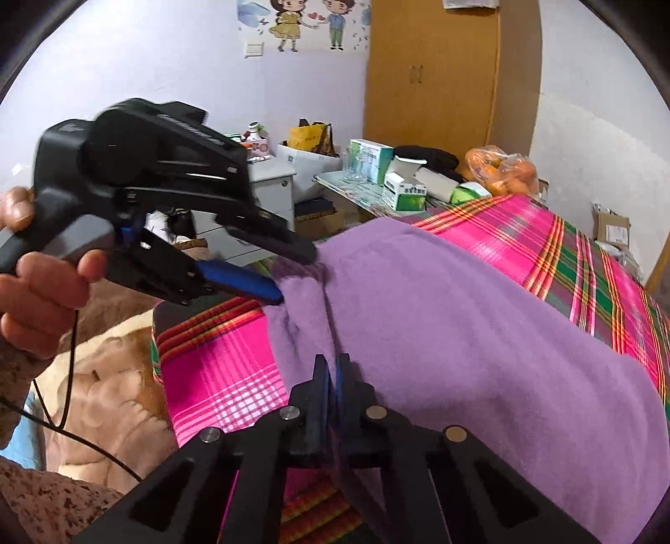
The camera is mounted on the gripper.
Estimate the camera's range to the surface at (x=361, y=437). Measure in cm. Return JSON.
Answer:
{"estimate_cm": 6.9}
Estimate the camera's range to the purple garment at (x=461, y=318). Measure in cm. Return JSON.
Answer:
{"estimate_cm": 15.2}
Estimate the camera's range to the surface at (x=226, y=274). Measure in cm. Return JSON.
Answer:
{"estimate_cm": 14.9}
